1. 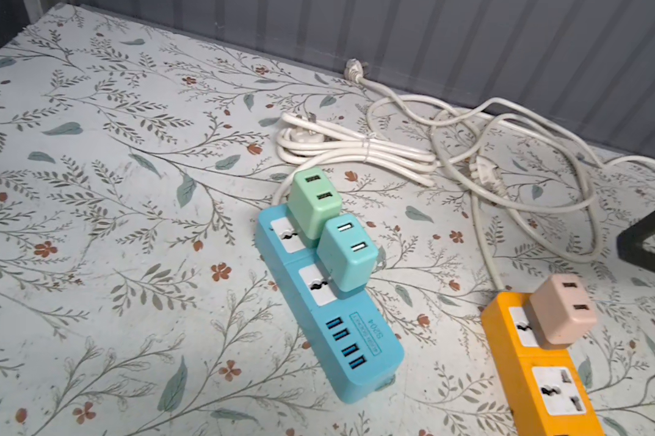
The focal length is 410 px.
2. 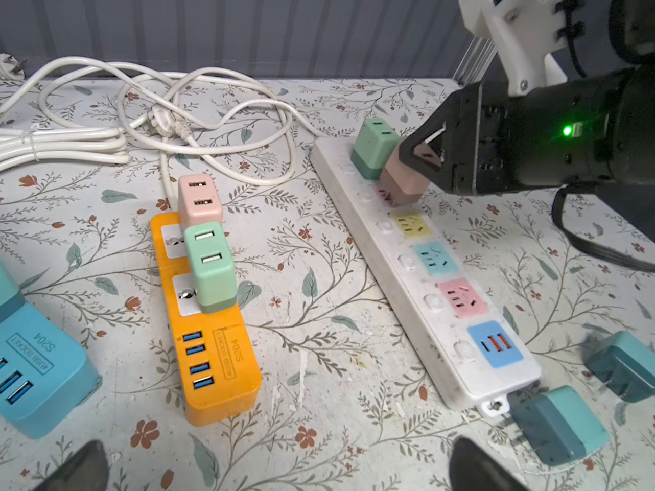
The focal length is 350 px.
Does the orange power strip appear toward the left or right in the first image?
Right
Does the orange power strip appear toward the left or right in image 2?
Left
